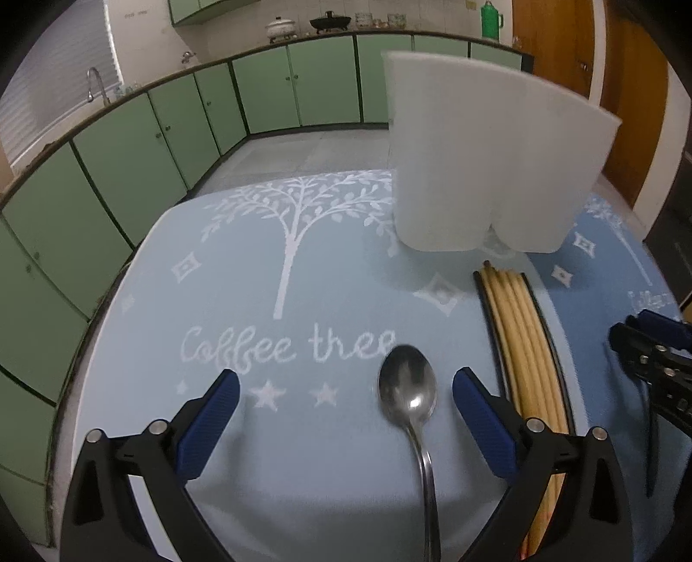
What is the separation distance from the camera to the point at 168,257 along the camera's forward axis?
0.197 m

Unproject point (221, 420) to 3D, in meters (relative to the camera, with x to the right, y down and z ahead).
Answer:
(-0.050, 0.051, 0.089)

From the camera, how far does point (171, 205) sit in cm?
119.1

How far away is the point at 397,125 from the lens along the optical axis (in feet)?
0.370

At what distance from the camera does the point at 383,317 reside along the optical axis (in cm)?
14.4

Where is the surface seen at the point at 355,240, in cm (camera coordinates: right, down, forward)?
(0.7, -3.7, 18.2)

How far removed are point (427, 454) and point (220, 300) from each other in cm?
15.1

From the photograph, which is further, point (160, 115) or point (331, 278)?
point (160, 115)

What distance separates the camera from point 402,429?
0.108 m

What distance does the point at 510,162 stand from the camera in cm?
11.2

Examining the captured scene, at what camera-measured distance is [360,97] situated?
57.49 inches

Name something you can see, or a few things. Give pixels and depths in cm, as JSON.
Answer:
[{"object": "light blue mat", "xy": [277, 277], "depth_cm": 16.8}, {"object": "metal spoon", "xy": [409, 394], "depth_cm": 10.8}, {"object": "white two-compartment holder", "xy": [489, 160], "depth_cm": 11.0}]

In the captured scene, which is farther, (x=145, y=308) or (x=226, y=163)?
(x=226, y=163)

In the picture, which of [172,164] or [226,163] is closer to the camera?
[172,164]

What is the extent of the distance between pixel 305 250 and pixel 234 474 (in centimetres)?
14.6

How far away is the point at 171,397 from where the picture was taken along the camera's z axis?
12.3cm

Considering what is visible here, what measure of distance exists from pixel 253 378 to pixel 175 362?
0.058 m

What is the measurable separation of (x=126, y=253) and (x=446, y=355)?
1.424 metres
